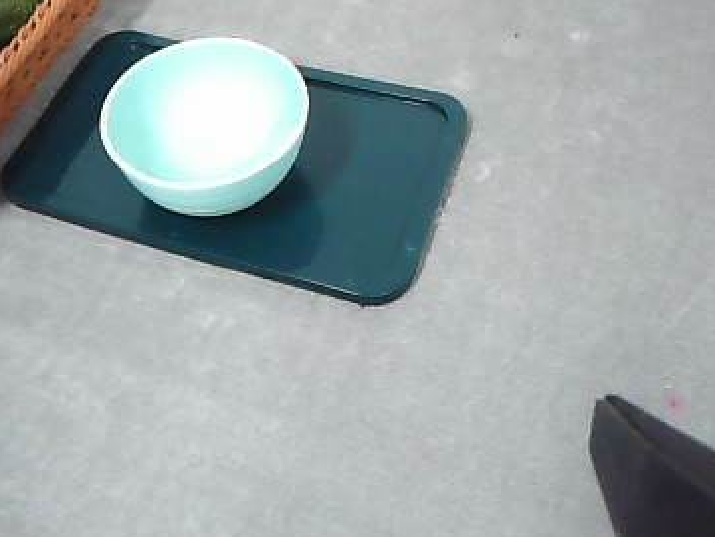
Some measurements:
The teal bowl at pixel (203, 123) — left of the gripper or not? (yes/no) yes
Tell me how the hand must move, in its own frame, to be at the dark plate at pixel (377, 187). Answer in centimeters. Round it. 7 cm right; 11 cm down; 40 cm forward
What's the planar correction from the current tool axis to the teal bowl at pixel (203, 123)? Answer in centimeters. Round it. 4 cm left; 8 cm down
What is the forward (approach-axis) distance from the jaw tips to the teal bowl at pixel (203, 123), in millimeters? about 434 mm
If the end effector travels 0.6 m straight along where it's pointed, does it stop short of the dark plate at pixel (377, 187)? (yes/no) no
